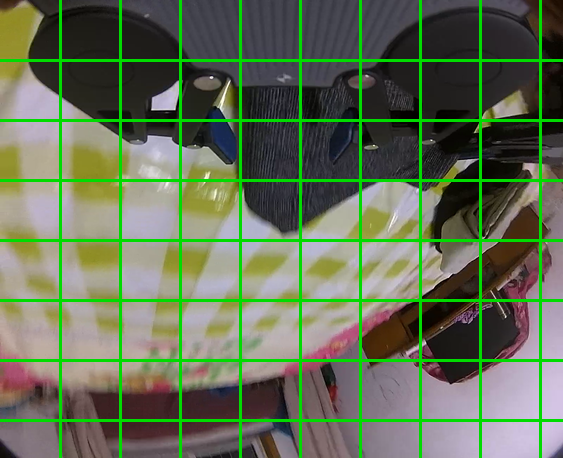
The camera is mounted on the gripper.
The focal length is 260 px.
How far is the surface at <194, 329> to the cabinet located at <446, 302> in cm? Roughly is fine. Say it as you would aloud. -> One hundred forty-two centimetres
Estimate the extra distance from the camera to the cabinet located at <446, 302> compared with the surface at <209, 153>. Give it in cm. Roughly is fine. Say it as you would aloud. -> One hundred seven centimetres
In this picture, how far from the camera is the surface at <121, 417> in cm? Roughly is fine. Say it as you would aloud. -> One hundred seventeen centimetres
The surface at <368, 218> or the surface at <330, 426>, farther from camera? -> The surface at <330, 426>
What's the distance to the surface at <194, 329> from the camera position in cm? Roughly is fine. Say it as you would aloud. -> Forty-six centimetres
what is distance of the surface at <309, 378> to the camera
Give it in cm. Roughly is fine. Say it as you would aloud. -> Two hundred twelve centimetres
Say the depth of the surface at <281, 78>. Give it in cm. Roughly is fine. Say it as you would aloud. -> Six centimetres
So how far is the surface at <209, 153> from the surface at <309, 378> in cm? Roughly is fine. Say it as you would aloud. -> Two hundred forty-six centimetres
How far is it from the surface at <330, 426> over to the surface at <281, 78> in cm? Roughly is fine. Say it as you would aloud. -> Two hundred seventy-one centimetres
